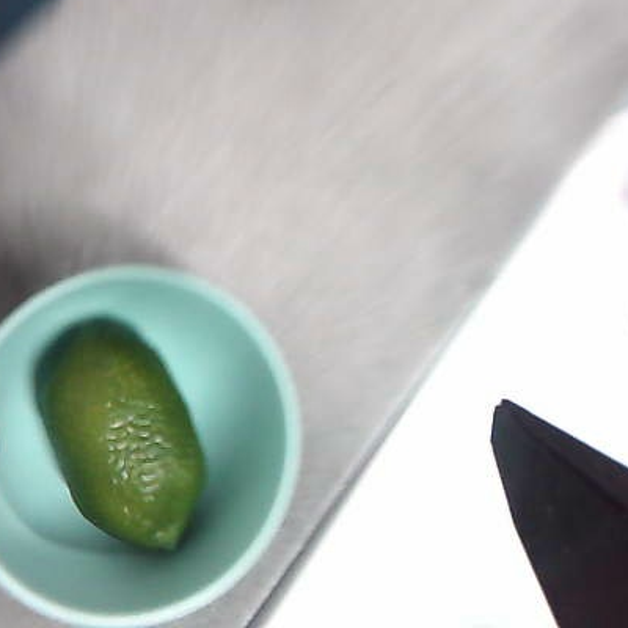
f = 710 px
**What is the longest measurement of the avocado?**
8.9 cm

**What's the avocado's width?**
5.0 cm

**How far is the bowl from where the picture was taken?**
27.7 cm

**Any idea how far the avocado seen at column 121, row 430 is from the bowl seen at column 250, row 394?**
5.2 cm

